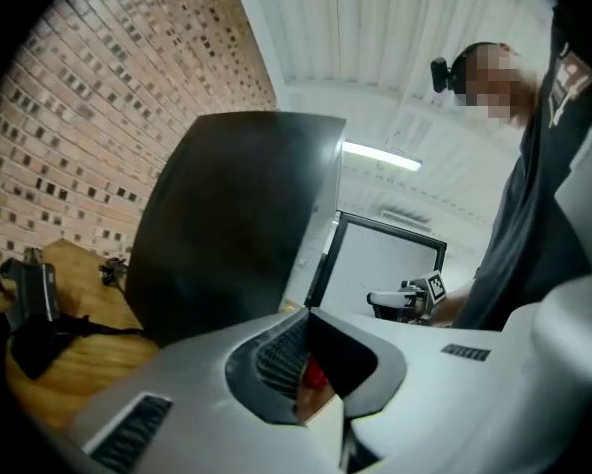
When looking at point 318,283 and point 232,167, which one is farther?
point 318,283

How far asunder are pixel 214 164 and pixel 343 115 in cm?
213.0

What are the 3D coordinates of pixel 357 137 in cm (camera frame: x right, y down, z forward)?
(89.2, -146.8, 186.2)

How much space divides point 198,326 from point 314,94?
7.400 feet

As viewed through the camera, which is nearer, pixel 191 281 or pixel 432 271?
pixel 191 281

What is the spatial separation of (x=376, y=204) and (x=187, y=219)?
384.3 cm

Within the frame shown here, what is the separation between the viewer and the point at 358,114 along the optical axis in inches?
58.26

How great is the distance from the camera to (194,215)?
0.686ft

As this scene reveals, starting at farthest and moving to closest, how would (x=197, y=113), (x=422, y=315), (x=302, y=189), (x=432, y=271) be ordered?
(x=197, y=113) > (x=432, y=271) > (x=422, y=315) > (x=302, y=189)

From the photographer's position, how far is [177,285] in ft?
0.641

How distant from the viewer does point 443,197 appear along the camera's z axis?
215.0cm

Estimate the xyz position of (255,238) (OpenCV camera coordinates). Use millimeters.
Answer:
(-50, 2, 183)

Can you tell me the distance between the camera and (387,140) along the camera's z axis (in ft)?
5.504

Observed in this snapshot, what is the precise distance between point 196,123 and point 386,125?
2.161m

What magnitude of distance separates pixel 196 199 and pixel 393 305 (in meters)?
0.415

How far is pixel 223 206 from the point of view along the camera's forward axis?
201 mm

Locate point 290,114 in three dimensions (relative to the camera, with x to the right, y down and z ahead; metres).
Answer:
(-0.012, -0.208, 0.213)

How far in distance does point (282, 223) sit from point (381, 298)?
25.6 cm

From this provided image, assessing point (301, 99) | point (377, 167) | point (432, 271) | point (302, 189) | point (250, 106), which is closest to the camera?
point (302, 189)

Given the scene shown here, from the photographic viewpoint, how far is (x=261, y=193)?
19.2cm

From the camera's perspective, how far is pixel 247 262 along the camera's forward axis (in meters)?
0.180

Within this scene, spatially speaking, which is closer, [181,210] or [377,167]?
[181,210]

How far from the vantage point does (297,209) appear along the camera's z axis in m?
0.179
